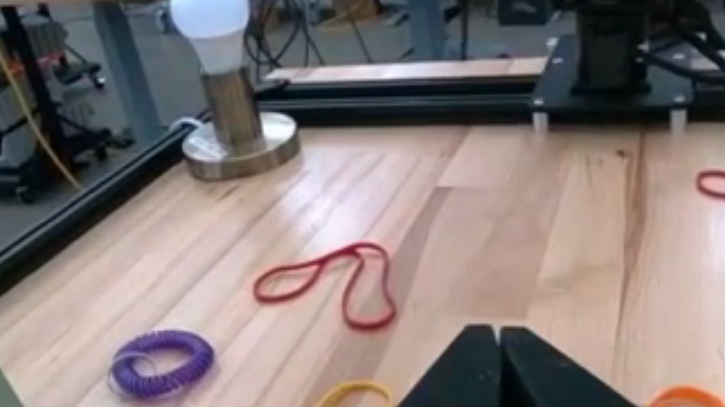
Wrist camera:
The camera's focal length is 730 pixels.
pixel (23, 77) depth from viewpoint:
111.2 inches.
camera-to-pixel (370, 122) distance:
26.3 inches.
line length pixel (568, 194) to pixel (23, 118):
109.6 inches.
pixel (593, 131) depth (from camera):
22.4 inches.
closest between pixel (257, 145) and pixel (370, 243):
Pixel (370, 243).
3D dist pixel (257, 145) to pixel (593, 131):
10.7 inches.
